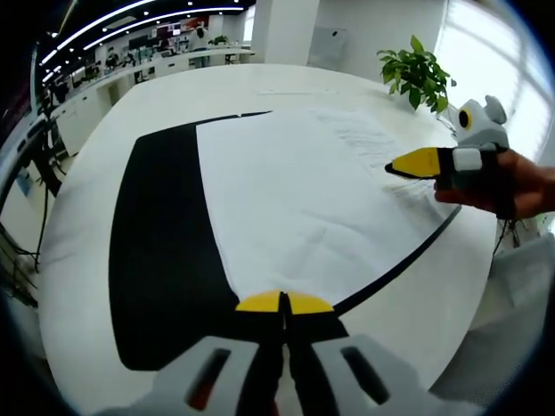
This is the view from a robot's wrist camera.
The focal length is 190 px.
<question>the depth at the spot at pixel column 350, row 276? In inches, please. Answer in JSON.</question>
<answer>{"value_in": 5.2}</answer>
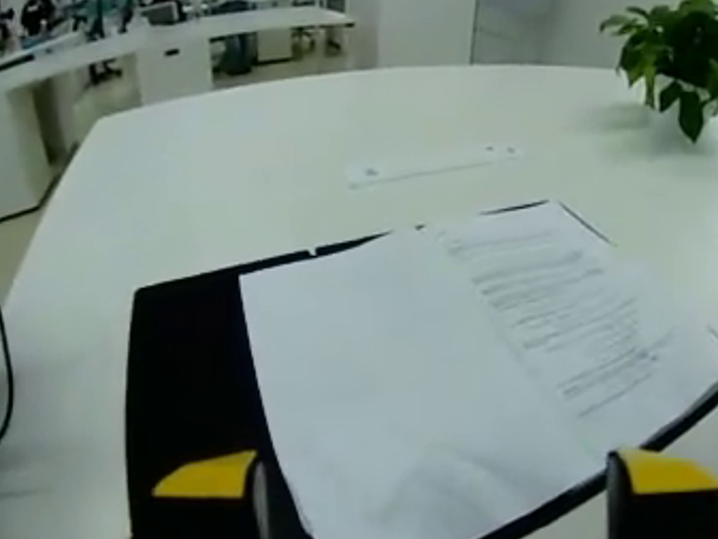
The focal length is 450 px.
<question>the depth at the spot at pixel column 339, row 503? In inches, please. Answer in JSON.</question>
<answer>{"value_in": 9.5}</answer>
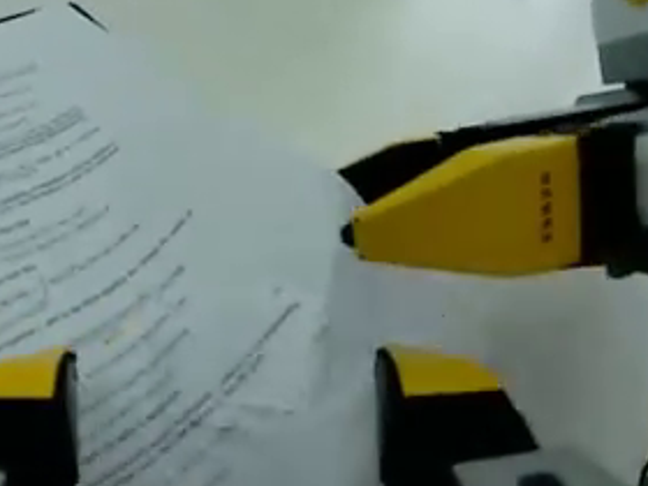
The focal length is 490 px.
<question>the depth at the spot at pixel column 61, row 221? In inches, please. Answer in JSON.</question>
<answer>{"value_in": 6.4}</answer>
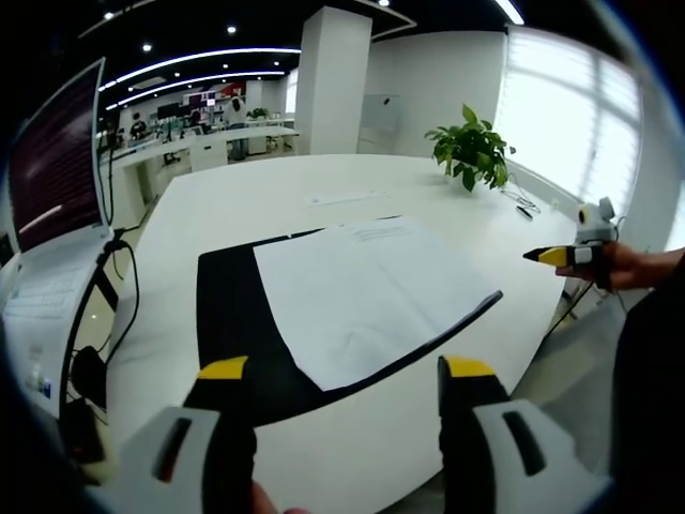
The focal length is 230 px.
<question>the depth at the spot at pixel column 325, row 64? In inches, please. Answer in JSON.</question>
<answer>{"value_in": 79.3}</answer>
